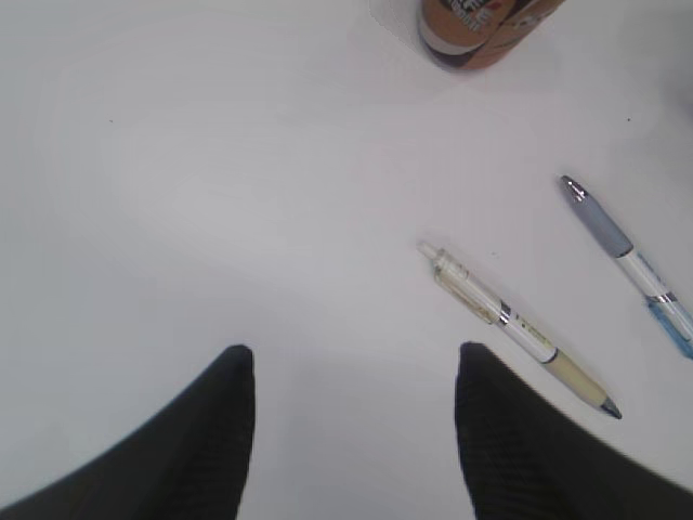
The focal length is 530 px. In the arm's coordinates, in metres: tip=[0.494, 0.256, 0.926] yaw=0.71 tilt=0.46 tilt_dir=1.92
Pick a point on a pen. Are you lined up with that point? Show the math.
Pen: pixel (450, 273)
Where the gripper would land: (300, 321)
Gap right in the picture ≈ 0.079 m
Gap up in the picture ≈ 0.026 m
Picture right, in the arm's axes = (cos(yaw), sin(yaw)) = (cos(0.71), sin(0.71)) = (0.758, 0.652)
Picture up, in the arm's axes = (-sin(yaw), cos(yaw)) = (-0.652, 0.758)
Move = gap right × picture right + gap up × picture up = 0.079 × (0.758, 0.652) + 0.026 × (-0.652, 0.758) = (0.043, 0.071) m
New position = tip + move = (0.494, 0.256) + (0.043, 0.071) = (0.537, 0.327) m
Distance to move = √(0.043² + 0.071²) = 0.083 m
Lined up (within 0.02 m)? 0.083 ≥ 0.02, so no
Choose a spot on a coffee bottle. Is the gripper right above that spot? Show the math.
Coffee bottle: pixel (468, 33)
Where the gripper would land: (300, 321)
Gap right in the picture ≈ 0.075 m
Gap up in the picture ≈ 0.141 m
Picture right, in the arm's axes = (cos(yaw), sin(yaw)) = (cos(0.71), sin(0.71)) = (0.758, 0.652)
Picture up, in the arm's axes = (-sin(yaw), cos(yaw)) = (-0.652, 0.758)
Move = gap right × picture right + gap up × picture up = 0.075 × (0.758, 0.652) + 0.141 × (-0.652, 0.758) = (-0.035, 0.156) m
New position = tip + move = (0.494, 0.256) + (-0.035, 0.156) = (0.459, 0.412) m
Distance to move = √((-0.035)² + 0.156²) = 0.160 m
Lined up (within 0.02 m)? 0.160 ≥ 0.02, so no
